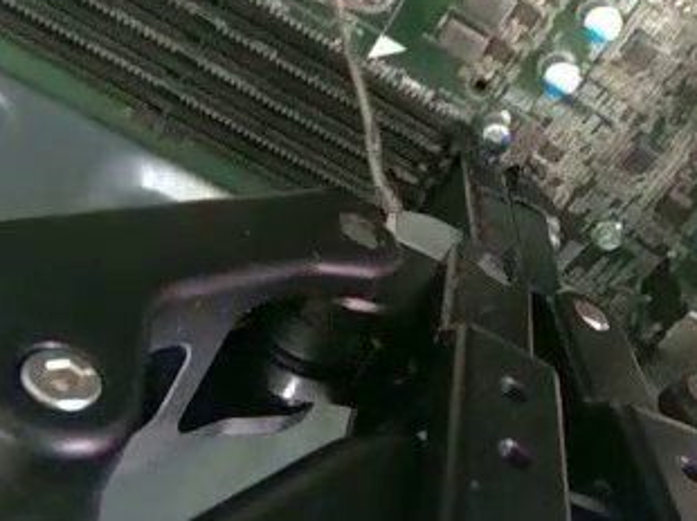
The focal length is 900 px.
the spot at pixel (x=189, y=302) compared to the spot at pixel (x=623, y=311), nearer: the spot at pixel (x=189, y=302)
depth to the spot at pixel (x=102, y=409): 7.0 cm
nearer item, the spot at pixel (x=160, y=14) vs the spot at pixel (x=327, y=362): the spot at pixel (x=327, y=362)
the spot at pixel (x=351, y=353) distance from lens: 11.0 cm
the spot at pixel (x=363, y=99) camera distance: 20.6 cm
